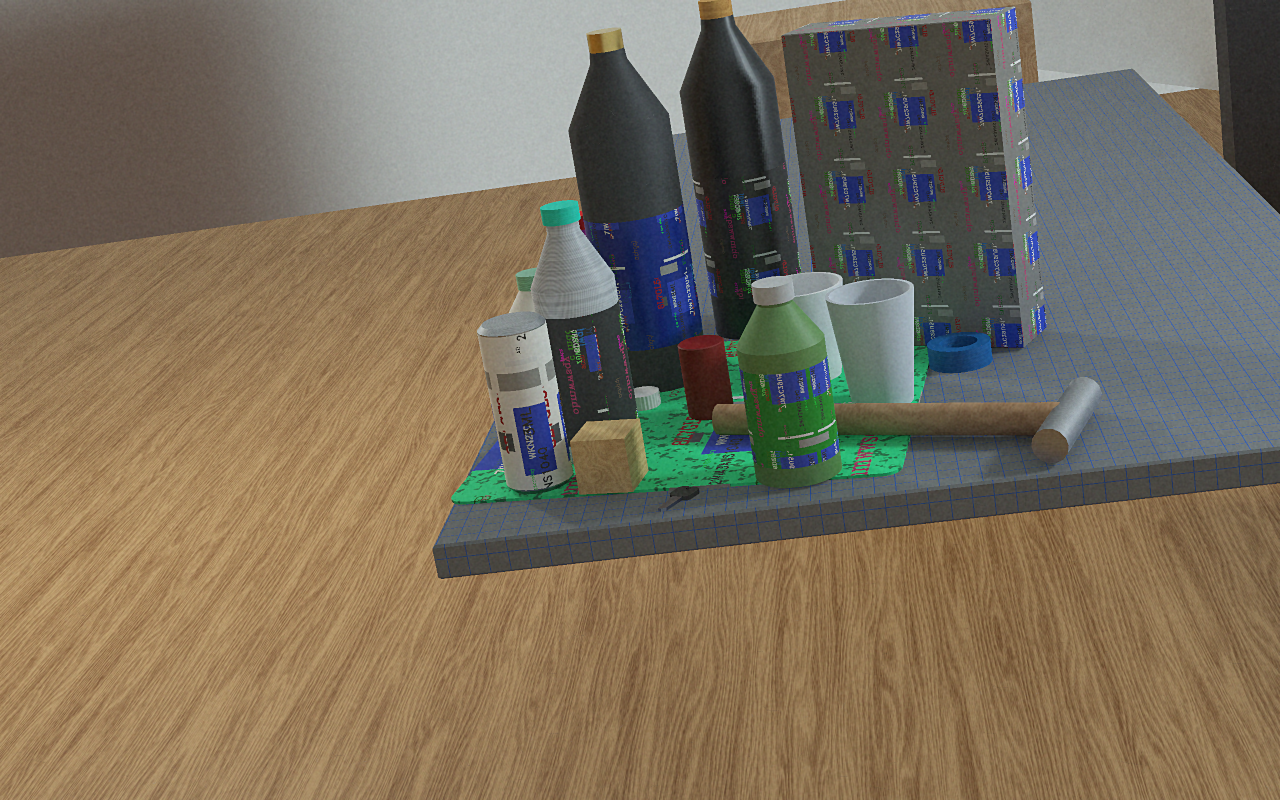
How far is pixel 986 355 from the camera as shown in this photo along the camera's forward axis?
5.230ft

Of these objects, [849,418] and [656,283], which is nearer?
[849,418]

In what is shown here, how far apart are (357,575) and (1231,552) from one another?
1390 millimetres

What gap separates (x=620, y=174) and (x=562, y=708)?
1.156m

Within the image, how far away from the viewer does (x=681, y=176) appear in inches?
100.56

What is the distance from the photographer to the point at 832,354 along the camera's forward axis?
5.289 ft

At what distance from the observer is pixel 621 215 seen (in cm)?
161.4

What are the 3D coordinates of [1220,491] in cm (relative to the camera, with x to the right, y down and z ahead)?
(89.1, 14.0, 292.0)

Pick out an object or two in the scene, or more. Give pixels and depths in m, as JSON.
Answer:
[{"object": "key", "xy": [679, 496], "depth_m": 1.413}, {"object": "hammer", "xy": [958, 419], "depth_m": 1.426}]

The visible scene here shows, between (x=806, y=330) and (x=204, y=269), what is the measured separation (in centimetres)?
456.5

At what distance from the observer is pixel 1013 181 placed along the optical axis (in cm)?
158.4

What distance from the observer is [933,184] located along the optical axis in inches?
63.31

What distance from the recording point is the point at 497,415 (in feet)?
4.781

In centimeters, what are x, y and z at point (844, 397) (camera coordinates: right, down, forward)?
(16.9, -0.2, 157.0)

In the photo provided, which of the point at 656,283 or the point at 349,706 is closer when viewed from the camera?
the point at 656,283

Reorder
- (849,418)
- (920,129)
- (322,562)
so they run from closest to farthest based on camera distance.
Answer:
(849,418), (920,129), (322,562)

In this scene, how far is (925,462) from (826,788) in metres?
0.960

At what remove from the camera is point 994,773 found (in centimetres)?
224.3
